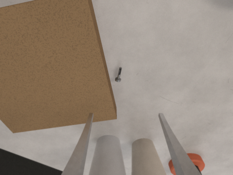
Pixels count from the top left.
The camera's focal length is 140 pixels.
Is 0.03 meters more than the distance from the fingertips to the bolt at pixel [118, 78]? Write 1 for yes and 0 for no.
0
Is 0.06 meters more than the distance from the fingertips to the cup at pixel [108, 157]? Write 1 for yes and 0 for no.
0
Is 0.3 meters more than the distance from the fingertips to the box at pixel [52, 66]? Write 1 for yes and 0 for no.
1
